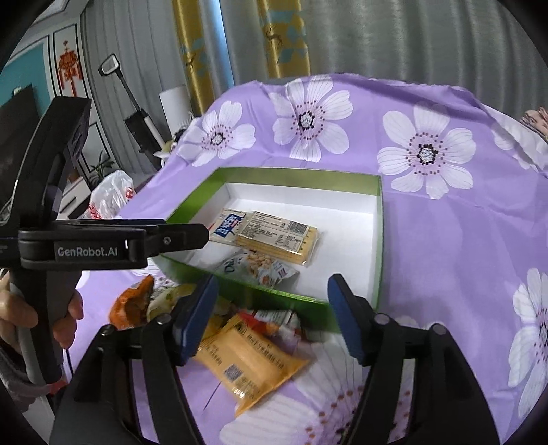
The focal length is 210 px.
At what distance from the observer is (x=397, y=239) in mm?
262

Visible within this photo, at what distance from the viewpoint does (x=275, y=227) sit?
28.7 centimetres

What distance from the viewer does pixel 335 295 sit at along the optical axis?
3.99 inches

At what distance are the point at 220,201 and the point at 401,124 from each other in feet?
1.365

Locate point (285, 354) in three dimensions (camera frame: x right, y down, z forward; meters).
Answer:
(0.009, 0.114, 0.158)

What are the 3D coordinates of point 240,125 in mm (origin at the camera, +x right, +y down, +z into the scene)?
(-101, -290, 567)

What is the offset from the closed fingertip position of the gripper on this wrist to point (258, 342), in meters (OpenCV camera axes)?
(-0.017, 0.071, 0.039)

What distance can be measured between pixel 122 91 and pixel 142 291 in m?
1.894

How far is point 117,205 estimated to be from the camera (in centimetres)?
68.5

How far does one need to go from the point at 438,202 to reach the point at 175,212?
437 millimetres

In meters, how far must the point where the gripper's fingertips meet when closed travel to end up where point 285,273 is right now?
0.108

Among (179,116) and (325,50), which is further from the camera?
(179,116)

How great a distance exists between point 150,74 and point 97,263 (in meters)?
1.590

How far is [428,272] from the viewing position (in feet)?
0.688

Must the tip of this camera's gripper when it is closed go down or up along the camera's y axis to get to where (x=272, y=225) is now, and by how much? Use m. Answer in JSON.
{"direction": "up", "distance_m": 0.034}

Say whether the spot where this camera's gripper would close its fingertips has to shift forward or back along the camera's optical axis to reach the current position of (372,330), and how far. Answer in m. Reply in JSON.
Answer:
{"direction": "back", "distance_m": 0.059}

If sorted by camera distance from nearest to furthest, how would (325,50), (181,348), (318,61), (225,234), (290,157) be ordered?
(181,348)
(225,234)
(290,157)
(325,50)
(318,61)

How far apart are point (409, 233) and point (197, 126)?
65.7cm

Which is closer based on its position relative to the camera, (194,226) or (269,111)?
(194,226)

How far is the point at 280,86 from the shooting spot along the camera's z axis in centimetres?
44.1

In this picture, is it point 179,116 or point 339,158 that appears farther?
point 179,116

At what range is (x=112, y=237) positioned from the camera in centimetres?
8.1

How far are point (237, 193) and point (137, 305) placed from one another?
0.259 m

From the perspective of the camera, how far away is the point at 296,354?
7.01 inches

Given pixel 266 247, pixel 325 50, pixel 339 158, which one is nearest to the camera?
pixel 266 247

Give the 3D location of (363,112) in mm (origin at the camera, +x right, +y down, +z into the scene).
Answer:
(201, -253, 398)

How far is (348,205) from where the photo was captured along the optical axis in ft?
1.025
